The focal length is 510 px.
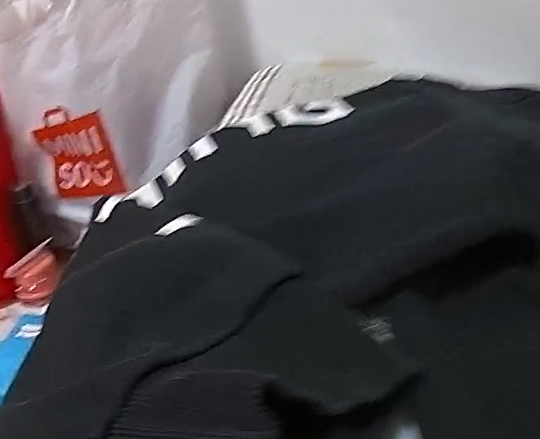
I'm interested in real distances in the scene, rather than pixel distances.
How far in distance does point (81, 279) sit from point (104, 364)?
0.066m

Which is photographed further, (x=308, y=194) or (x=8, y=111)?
(x=8, y=111)

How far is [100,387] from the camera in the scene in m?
0.154

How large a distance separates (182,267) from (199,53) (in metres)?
0.354

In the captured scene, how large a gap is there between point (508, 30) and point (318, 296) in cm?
46.5

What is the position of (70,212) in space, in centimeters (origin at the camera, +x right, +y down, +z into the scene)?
(-21.1, -1.7, 52.3)

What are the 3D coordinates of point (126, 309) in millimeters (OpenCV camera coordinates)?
(-55, 33, 188)

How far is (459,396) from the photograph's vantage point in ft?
0.501

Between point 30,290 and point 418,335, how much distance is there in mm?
431

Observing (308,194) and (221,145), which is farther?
(221,145)

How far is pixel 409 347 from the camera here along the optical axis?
171 mm

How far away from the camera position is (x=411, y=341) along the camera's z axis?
173mm

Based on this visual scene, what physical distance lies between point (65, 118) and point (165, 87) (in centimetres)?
9.8

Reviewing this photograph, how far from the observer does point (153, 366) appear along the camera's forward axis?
0.156 metres

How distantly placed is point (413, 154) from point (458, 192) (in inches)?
2.40

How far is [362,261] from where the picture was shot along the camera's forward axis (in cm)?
20.2

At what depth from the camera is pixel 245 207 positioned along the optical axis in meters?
0.258

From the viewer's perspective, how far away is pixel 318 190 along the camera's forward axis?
0.264 metres

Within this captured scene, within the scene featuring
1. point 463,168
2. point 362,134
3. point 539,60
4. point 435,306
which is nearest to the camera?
point 435,306

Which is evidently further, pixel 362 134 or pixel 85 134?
pixel 85 134

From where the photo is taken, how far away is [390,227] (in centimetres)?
21.5

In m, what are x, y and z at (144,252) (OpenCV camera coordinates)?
(-0.054, 0.013, 0.216)

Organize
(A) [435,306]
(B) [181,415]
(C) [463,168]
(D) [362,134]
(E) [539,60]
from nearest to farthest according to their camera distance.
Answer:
(B) [181,415], (A) [435,306], (C) [463,168], (D) [362,134], (E) [539,60]
